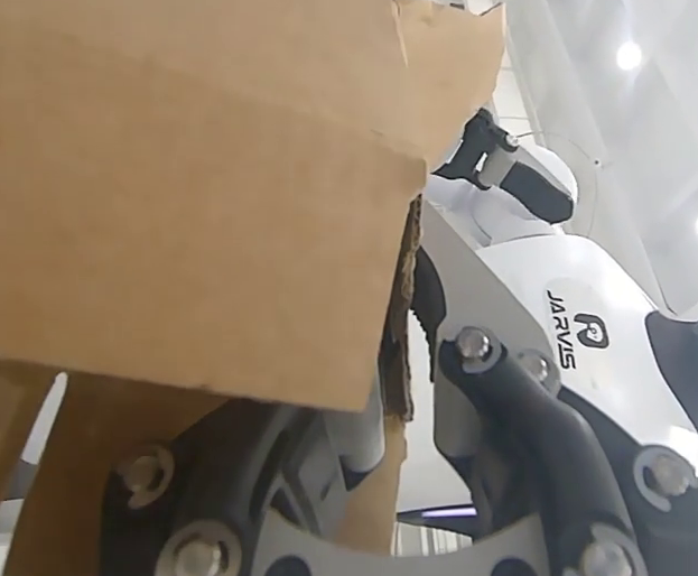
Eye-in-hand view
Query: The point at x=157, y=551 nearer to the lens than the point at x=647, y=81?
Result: Yep.
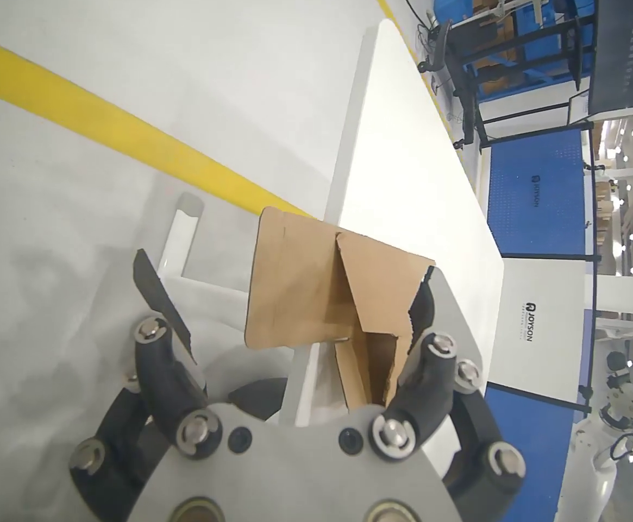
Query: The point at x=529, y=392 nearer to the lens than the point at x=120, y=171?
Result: Nope.
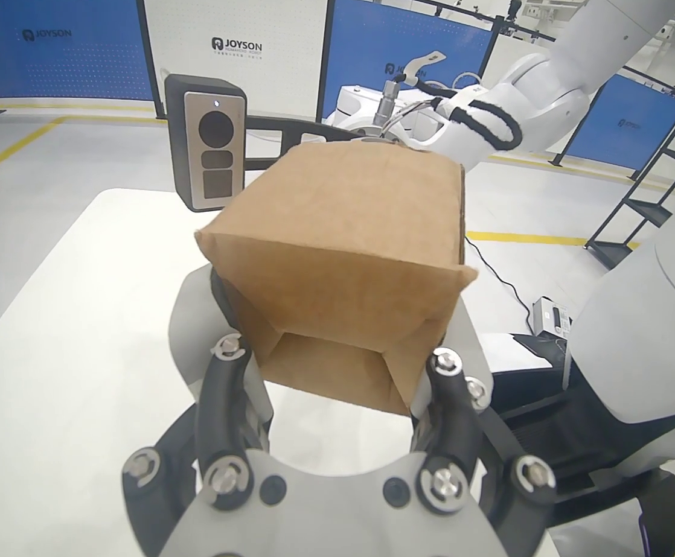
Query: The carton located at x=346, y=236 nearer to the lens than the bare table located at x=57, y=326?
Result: Yep.
